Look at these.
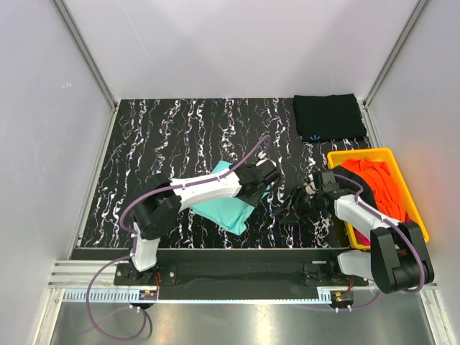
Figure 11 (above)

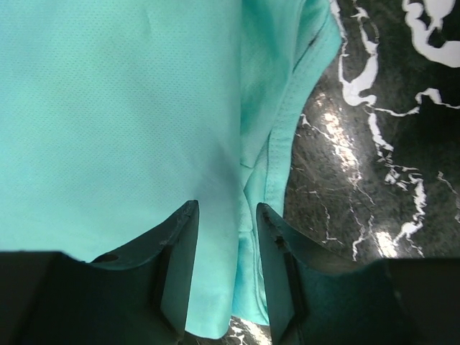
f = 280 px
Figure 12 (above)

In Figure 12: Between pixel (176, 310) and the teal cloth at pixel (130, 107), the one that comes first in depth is pixel (176, 310).
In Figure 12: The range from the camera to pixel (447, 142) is 0.157 m.
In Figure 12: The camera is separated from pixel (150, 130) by 0.147 m.
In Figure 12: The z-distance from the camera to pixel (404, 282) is 0.033 m.
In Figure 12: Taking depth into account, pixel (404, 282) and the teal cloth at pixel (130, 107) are 0.139 m apart.
